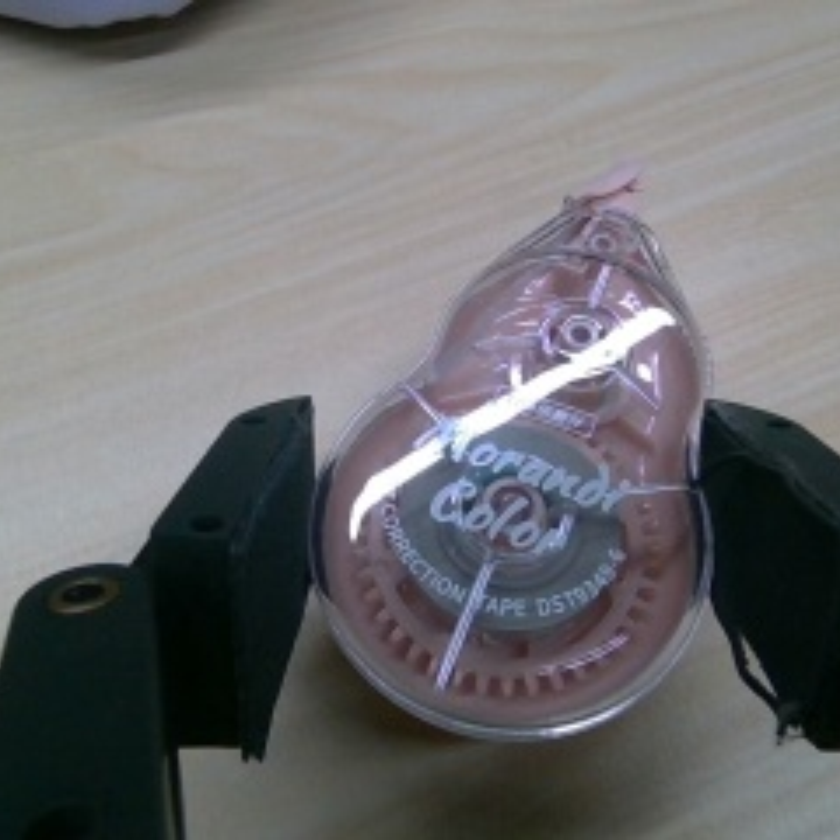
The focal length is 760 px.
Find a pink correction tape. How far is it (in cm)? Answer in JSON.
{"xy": [512, 565], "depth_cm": 8.5}
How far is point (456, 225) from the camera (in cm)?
16.1
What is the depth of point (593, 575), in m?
0.086
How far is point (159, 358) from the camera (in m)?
0.140
